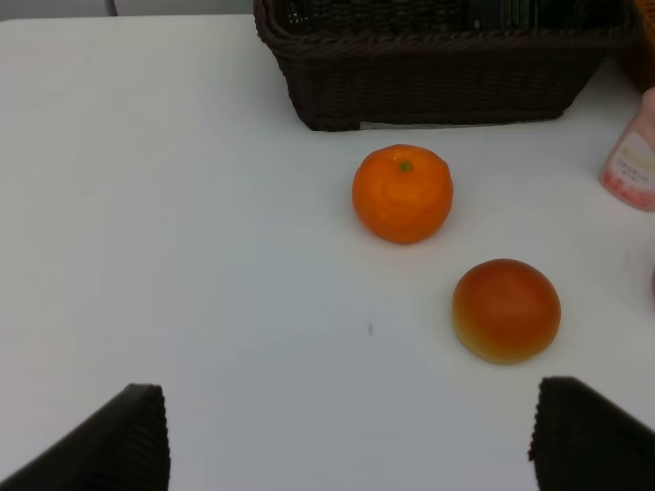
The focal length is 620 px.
the surface at column 405, row 70 observed depth (cm)	44.9
camera range to the surface at column 394, row 258 (cm)	42.8
closer to camera (the surface at column 74, row 132 vs the surface at column 225, row 280)	surface at column 225, row 280
range to the surface at column 223, row 445 (cm)	34.7
the surface at column 93, row 41–the surface at column 198, row 311 distance (cm)	31.0
the surface at column 93, row 41 observed depth (cm)	56.5
